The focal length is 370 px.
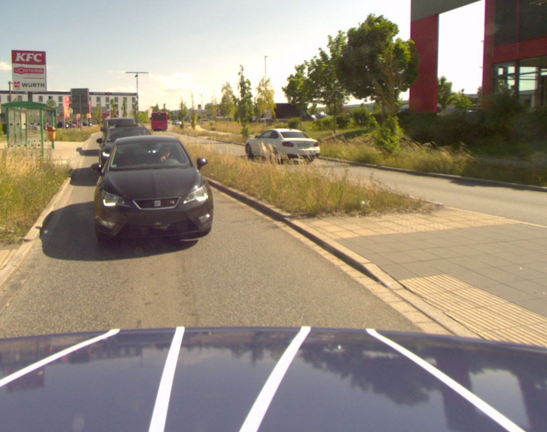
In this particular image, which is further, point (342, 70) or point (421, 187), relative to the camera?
point (342, 70)

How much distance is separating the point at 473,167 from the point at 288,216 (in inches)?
329

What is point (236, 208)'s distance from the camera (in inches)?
308

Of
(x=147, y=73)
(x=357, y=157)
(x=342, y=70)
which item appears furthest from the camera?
(x=147, y=73)

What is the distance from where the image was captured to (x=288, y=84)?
34.0 meters

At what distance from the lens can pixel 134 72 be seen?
3661cm

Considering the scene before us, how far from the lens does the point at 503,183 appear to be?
11.7 meters

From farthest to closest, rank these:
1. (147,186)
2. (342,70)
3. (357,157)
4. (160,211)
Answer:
1. (342,70)
2. (357,157)
3. (147,186)
4. (160,211)

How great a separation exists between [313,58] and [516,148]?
15555 mm

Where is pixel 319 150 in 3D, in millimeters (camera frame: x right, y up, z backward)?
(1609, 2520, -14777)

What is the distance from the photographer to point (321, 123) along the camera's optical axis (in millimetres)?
38391

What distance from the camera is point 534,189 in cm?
1111

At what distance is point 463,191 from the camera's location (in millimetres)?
11309

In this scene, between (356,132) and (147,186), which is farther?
(356,132)

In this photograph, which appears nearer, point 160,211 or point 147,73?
point 160,211

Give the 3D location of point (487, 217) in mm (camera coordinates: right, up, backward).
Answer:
(3653, 90, -7966)

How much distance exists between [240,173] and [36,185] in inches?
178

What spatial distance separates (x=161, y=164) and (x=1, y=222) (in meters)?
2.84

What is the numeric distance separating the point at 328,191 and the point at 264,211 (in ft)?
4.58

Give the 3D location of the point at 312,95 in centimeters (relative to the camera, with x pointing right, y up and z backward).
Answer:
(288, 952, -2973)

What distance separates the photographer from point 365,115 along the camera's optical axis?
117 ft

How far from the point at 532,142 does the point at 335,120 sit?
18.4 m

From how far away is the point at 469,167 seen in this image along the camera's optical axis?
42.8 ft
